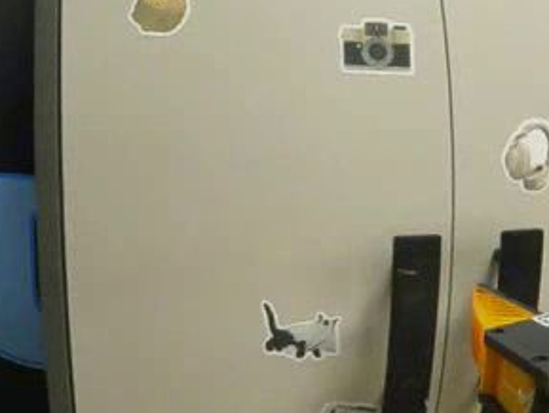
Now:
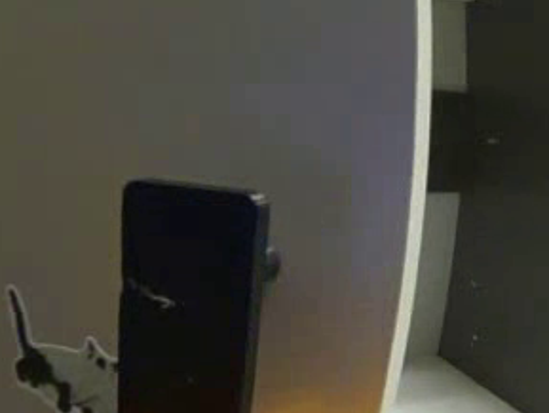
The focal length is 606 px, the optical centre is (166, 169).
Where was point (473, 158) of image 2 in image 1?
hidden
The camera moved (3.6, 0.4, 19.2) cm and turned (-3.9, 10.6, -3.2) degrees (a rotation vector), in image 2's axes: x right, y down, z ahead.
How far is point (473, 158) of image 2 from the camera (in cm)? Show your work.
In image 1: hidden, so can't triangulate
Depth by eye ≈ 60.1 cm
